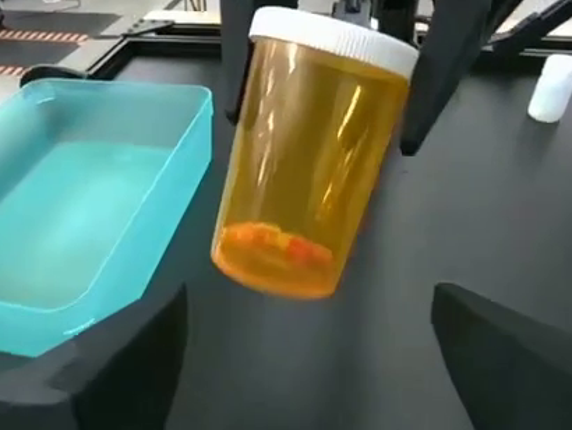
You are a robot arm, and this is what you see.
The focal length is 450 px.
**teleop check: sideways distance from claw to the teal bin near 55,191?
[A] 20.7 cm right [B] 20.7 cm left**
[B] 20.7 cm left

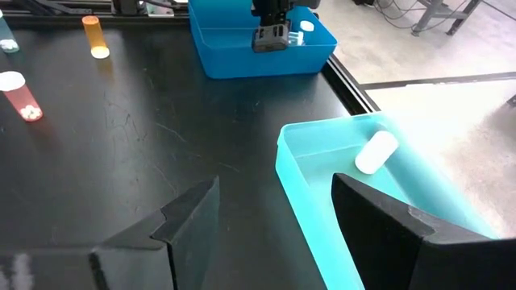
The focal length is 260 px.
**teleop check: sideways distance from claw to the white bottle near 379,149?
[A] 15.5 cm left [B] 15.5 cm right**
[B] 15.5 cm right

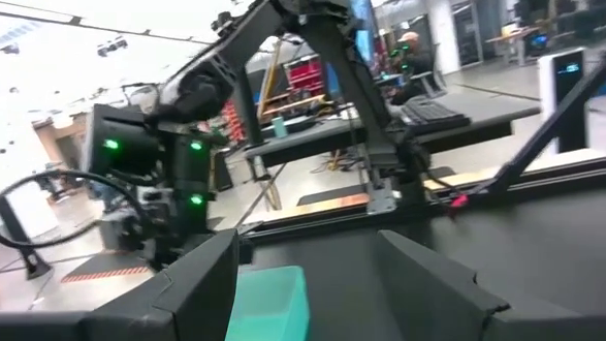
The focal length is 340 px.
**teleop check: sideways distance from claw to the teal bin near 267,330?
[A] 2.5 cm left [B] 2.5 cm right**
[A] 2.5 cm left

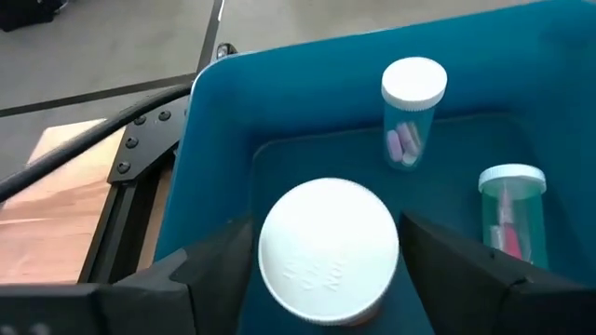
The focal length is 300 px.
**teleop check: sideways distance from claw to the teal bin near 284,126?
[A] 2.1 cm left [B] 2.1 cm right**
[A] 2.1 cm left

